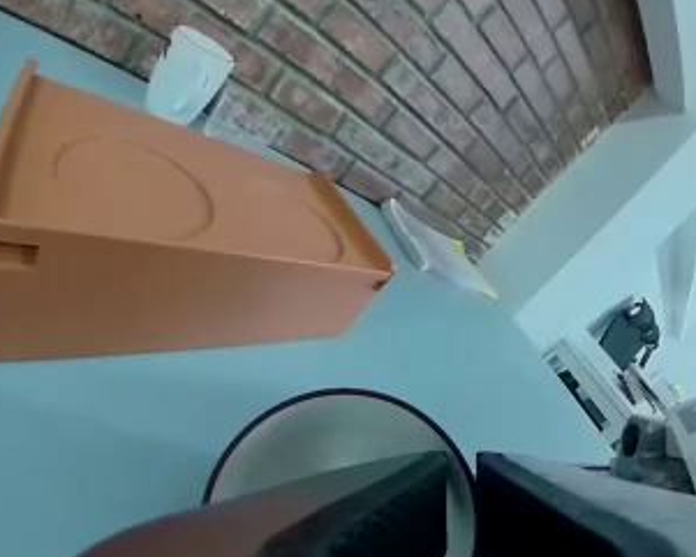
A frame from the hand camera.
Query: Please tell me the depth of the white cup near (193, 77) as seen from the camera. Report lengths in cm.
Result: Close to 34.3 centimetres.
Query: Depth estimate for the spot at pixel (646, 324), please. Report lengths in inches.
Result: It's roughly 64.9 inches from the lens.
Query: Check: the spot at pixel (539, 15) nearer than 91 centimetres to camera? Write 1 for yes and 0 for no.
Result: 1
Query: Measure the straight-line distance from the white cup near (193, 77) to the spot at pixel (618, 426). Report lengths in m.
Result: It's about 1.296 metres.
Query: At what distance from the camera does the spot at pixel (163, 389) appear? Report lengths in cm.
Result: Roughly 17.9 centimetres from the viewpoint.
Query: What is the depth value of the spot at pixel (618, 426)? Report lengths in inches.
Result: It's 32.3 inches away.
